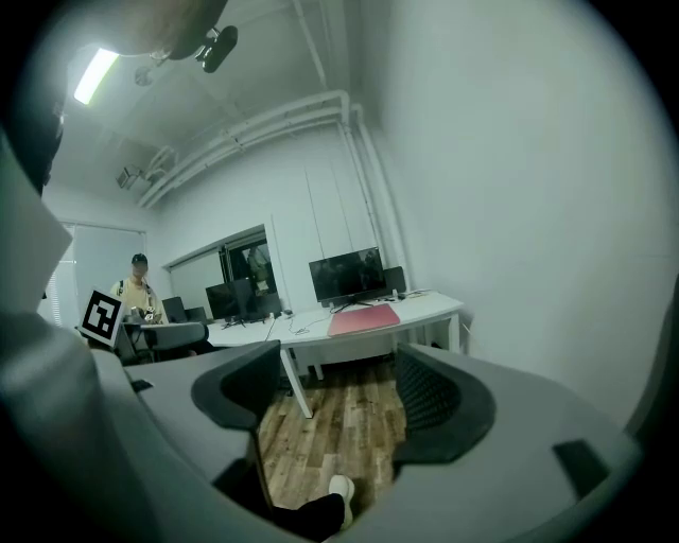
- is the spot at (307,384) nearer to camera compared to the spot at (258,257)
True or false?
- True
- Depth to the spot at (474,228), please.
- 0.75 meters, roughly.
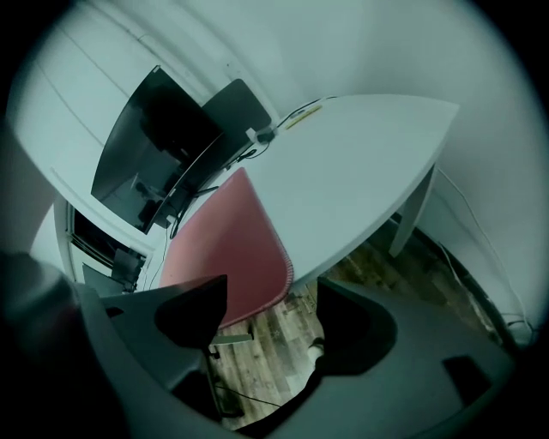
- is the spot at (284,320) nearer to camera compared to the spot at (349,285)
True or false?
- False
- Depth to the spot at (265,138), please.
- 0.38 meters, roughly.
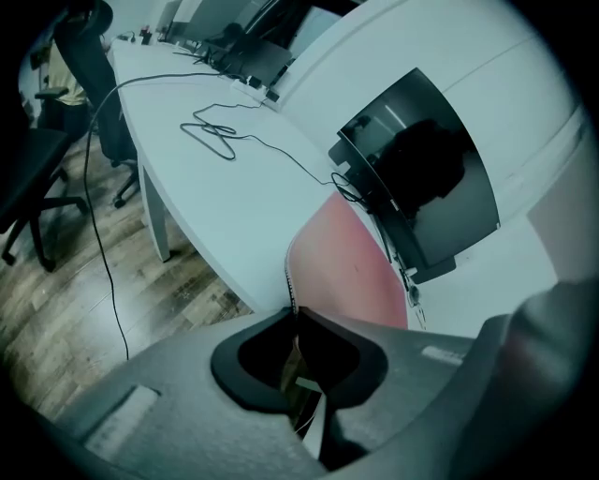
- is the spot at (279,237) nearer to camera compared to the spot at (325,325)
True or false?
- False
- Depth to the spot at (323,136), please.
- 0.58 meters, roughly.
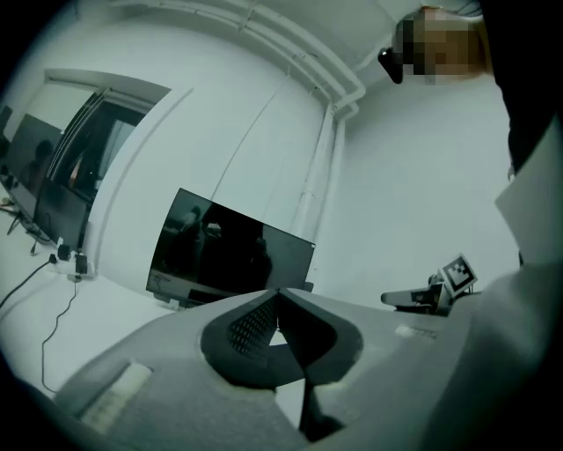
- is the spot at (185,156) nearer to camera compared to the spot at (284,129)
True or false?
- True
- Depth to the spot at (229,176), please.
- 0.69 meters, roughly.
